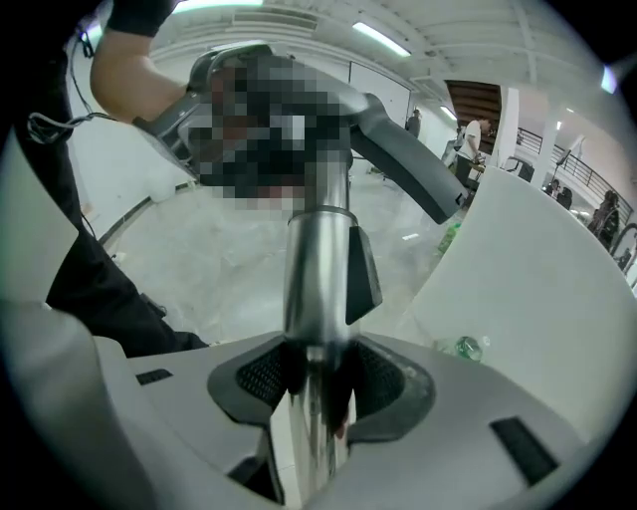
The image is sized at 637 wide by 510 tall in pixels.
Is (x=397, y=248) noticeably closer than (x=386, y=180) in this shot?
Yes

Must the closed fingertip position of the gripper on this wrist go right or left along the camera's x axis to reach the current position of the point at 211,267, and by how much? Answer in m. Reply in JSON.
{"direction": "left", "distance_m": 0.611}

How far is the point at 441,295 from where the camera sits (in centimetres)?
44.9

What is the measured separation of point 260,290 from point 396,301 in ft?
2.01

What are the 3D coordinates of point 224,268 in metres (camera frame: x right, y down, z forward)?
(-0.529, 0.064, 0.734)

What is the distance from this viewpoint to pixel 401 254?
88.8 cm

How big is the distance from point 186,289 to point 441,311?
113.1cm

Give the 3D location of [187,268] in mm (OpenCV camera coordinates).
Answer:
(-792, 69, 715)

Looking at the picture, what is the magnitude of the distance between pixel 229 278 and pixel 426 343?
91.9 centimetres

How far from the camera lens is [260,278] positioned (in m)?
0.70

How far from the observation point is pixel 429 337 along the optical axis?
483mm

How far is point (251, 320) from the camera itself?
53.0cm

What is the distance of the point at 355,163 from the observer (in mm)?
3135

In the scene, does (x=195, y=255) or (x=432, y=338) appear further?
(x=195, y=255)

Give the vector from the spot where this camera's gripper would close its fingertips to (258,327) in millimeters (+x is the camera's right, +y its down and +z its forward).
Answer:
(-232, 211, 404)

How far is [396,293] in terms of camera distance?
0.66m

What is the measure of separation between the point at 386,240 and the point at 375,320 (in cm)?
62.7

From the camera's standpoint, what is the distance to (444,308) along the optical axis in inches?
17.21

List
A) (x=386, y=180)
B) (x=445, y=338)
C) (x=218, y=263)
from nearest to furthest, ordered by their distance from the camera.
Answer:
(x=445, y=338) < (x=218, y=263) < (x=386, y=180)

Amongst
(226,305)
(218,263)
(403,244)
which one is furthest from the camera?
(403,244)

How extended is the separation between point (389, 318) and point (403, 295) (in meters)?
0.16

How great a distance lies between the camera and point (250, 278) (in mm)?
694

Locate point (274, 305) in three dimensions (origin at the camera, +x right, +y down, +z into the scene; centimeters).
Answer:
(-19.8, 20.0, 59.1)

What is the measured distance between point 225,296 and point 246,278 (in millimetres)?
131

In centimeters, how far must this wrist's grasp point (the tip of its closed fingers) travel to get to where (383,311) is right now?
57.0

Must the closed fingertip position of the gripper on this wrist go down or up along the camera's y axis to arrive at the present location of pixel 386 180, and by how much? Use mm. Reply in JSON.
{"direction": "up", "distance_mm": 1653}
